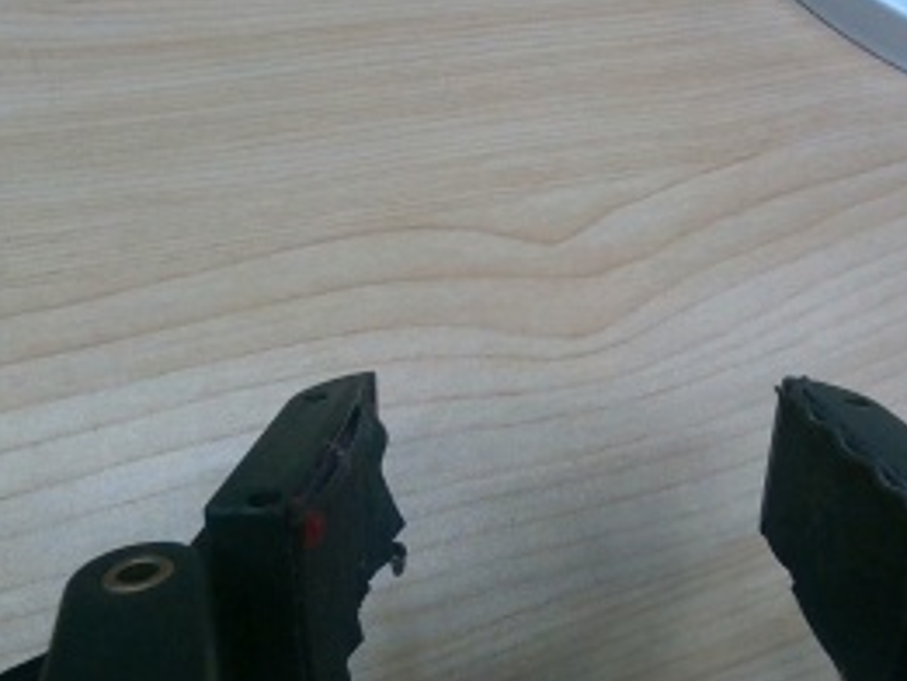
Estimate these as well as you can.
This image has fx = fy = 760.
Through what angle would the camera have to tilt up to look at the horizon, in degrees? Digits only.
54
